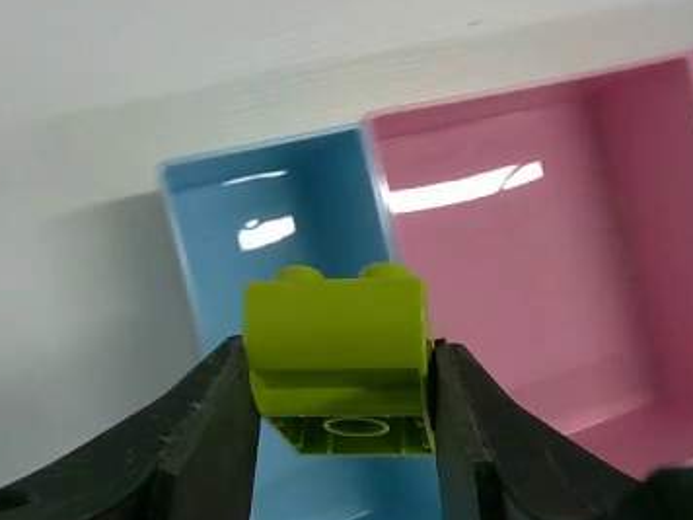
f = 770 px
Prompt: The spot at [43, 513] is how far from the camera? Use cm.
Response: 6.8 cm.

Prompt: Guess how far the spot at [398, 203] is from the lens. Use cm.
Response: 34.9 cm.

Prompt: Give the depth of the spot at [291, 74] relative to the camera. Use cm.
Response: 34.1 cm.

Prompt: Tell me which of the spot at [363, 361] and the spot at [193, 485] sits nearer to the lens.
Response: The spot at [193, 485].

Prompt: So how far away from us is the spot at [483, 137] in this picture? Use cm.
Response: 36.2 cm.

Prompt: How far off is the spot at [573, 260] from whoever took this picture? Use cm.
Response: 37.2 cm.

Prompt: Using depth, how far is the spot at [193, 485] from the spot at [483, 137]? Use cm.
Response: 29.5 cm.

